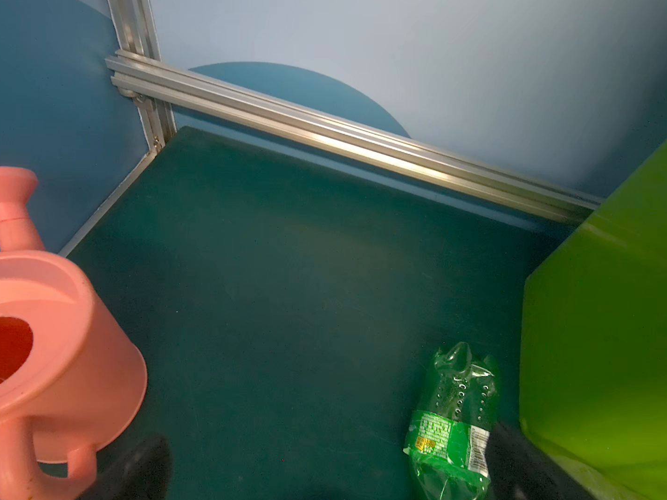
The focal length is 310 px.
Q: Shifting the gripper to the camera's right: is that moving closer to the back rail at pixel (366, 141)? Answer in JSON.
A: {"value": "yes"}
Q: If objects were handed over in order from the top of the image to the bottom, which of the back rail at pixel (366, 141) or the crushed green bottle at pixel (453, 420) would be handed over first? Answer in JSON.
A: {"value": "the back rail"}
